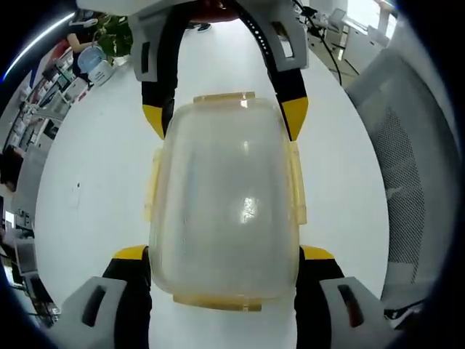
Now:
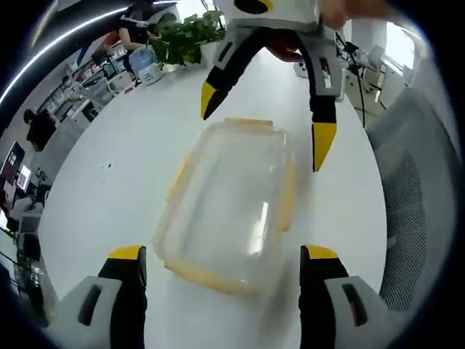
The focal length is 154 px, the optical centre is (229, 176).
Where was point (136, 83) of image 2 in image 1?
[89, 87]
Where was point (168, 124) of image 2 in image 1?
[129, 120]
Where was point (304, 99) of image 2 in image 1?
hidden
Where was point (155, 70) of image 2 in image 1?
[105, 67]
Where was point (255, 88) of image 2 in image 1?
[217, 60]
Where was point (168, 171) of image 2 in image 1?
[142, 174]
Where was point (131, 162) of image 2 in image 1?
[101, 174]
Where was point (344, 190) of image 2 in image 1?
[338, 155]
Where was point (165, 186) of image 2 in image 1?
[143, 192]
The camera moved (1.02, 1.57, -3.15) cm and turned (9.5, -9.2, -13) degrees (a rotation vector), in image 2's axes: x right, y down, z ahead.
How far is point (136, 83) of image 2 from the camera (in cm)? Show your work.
Match in image 1: (89, 87)
Lens distortion: too large to triangulate
Depth by eye: about 68.1 cm
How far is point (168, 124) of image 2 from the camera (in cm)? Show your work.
Match in image 1: (129, 120)
Lens distortion: too large to triangulate
Depth by eye: about 33.8 cm
